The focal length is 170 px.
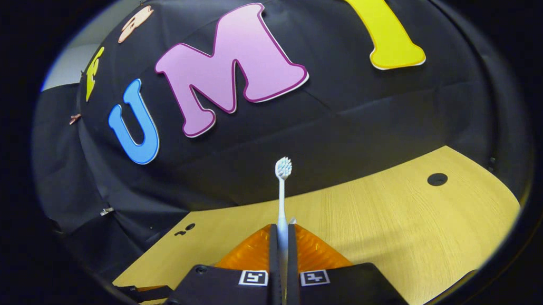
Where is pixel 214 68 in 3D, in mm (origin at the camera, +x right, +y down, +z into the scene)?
(-138, -225, 338)

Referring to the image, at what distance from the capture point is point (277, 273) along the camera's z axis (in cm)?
6.5

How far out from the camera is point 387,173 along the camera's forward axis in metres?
0.372

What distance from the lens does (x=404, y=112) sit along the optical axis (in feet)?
0.997

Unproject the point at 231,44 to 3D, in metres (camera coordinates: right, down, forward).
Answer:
(-0.097, -0.279, 0.305)

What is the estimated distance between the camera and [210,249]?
39.8cm

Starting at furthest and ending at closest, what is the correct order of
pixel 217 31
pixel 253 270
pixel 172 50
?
pixel 172 50 → pixel 217 31 → pixel 253 270

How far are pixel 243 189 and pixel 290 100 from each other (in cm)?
35.2

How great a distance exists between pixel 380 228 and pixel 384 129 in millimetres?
258

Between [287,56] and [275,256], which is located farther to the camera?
[287,56]

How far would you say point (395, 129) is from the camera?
33.1 centimetres

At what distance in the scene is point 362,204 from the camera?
0.322 metres

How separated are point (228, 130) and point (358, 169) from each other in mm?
362

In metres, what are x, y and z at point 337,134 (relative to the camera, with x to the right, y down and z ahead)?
(0.154, -0.048, 0.375)

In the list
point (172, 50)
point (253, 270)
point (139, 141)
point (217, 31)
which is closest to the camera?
point (253, 270)

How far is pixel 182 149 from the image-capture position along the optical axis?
0.477 meters

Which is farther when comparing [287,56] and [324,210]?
[324,210]

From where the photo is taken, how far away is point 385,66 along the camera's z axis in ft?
0.866

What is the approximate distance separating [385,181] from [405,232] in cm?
18.7

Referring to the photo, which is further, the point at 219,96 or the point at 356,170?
the point at 356,170

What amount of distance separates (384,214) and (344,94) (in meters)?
0.296

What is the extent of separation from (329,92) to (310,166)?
22.0 centimetres

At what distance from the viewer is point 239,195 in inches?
22.01
